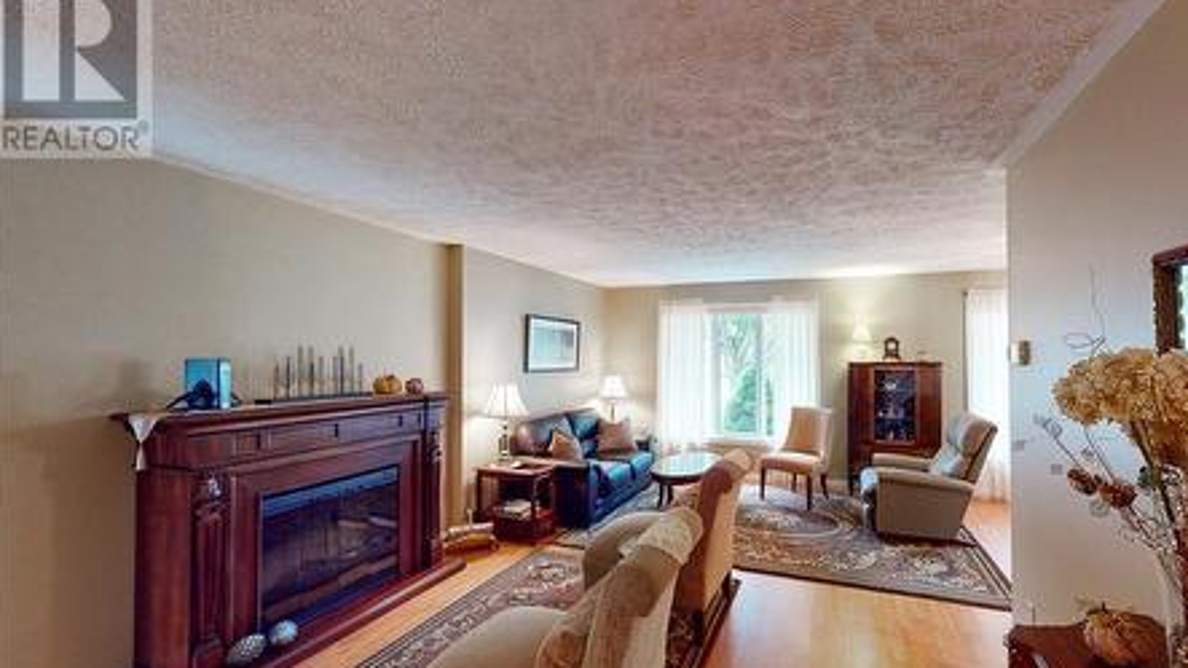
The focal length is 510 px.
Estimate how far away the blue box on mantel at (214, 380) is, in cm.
229.9
